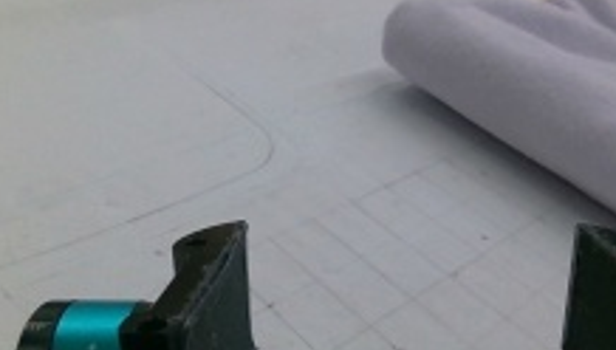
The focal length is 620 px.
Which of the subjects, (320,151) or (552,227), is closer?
(552,227)

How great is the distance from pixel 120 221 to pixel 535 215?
157 mm

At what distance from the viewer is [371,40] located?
1.200 ft

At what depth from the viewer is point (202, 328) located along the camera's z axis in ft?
0.252

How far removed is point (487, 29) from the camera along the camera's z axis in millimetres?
274

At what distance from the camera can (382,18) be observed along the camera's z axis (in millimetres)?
401

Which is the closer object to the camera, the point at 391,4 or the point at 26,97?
the point at 26,97

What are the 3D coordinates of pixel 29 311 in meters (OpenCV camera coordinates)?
(-0.075, 0.037, 0.168)

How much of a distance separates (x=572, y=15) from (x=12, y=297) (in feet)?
0.937

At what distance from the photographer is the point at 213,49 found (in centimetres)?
32.3

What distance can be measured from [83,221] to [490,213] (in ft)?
0.487

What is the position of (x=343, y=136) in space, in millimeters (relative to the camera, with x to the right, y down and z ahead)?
(16, -16, 270)

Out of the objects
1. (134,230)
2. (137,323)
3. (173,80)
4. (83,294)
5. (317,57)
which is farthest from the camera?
(317,57)

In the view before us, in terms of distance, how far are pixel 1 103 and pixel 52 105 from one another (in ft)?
0.061

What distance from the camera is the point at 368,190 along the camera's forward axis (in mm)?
239

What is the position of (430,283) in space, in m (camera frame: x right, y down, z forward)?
(0.041, 0.036, 0.199)

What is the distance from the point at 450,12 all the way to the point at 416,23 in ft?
0.052

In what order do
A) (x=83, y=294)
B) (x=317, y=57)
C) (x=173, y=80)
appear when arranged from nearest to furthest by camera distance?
(x=83, y=294) < (x=173, y=80) < (x=317, y=57)

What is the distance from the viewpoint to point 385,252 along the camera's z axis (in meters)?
0.210

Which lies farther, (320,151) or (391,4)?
(391,4)

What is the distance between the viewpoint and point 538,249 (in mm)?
223

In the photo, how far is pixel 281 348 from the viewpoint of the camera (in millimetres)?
169

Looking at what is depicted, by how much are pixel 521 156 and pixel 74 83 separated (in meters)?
0.200
